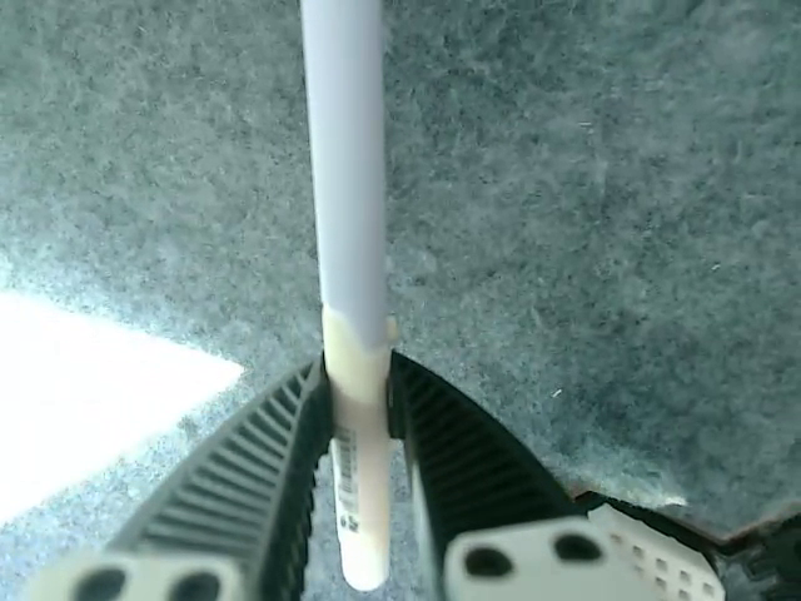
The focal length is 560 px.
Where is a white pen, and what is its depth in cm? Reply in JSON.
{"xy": [343, 50], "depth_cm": 9.4}
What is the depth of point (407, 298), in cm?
23.1
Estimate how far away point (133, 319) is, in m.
0.247
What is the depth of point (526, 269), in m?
0.224
